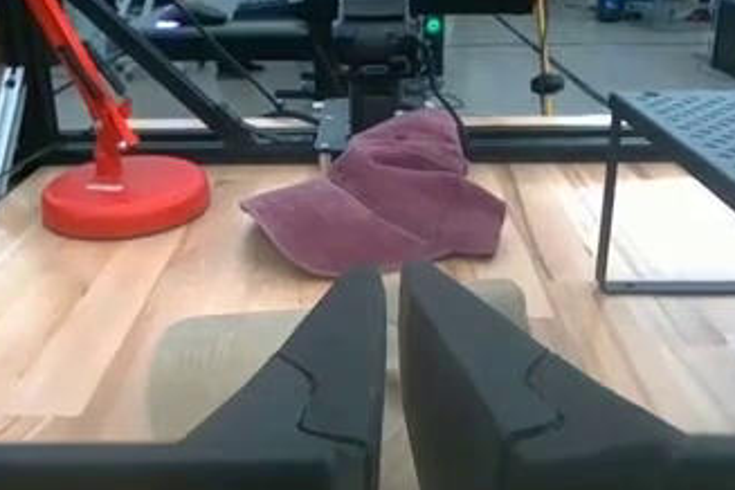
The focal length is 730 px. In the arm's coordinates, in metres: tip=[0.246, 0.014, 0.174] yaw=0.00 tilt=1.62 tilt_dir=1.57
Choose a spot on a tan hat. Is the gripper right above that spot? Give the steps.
Tan hat: pixel (230, 354)
Where the gripper would land: below the image
Gap right in the image ~ -0.058 m
Gap up in the image ~ 0.222 m
Image right, in the arm's axes = (cos(yaw), sin(yaw)) = (cos(0.00), sin(0.00)) = (1.000, 0.000)
Image up, in the arm's axes = (-sin(yaw), cos(yaw)) = (0.000, 1.000)
Move = gap right * image right + gap up * image up = -0.058 * (1.000, 0.000) + 0.222 * (0.000, 1.000) = (-0.058, 0.222) m
Goal = tip + move = (0.246, 0.014) + (-0.058, 0.222) = (0.188, 0.236) m
Length of the move = sqrt((-0.058)**2 + 0.222**2) = 0.229 m
Lined up (within 0.02 m)? 0.229 >= 0.02, so no
